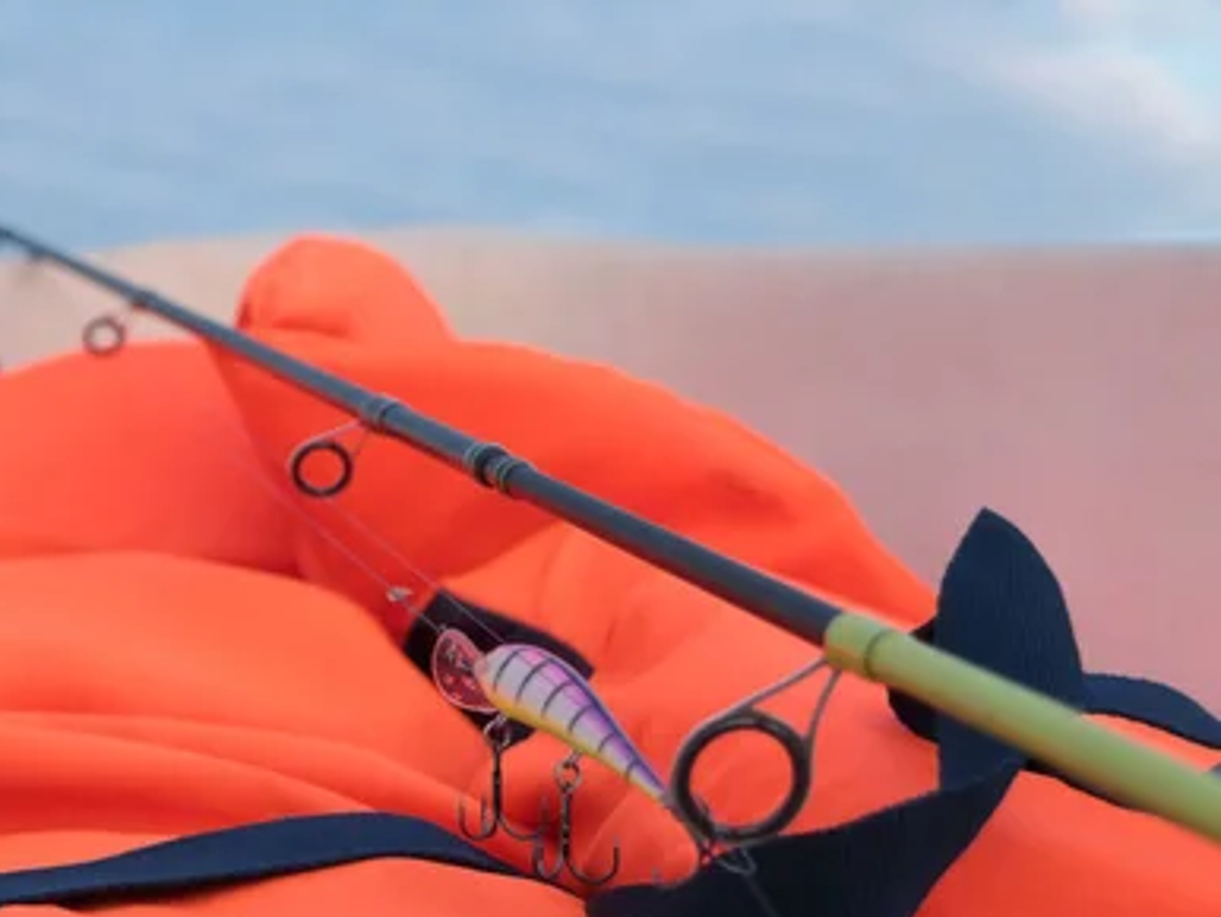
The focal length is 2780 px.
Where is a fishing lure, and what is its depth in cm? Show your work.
Location: (542, 713)
Opposite edges: (457, 630), (618, 871)
Apparent size = sqrt((618 - 457)^2 + (871 - 630)^2) = 290 px
Real size: about 6.2 cm
Depth = focal length * real size / apparent size = 2780 * 6.2 / 290 = 59.4 cm
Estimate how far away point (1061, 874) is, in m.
0.587
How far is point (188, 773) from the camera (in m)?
0.803
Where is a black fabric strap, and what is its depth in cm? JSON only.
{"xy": [96, 890], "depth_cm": 70.6}
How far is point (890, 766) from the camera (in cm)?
62.9
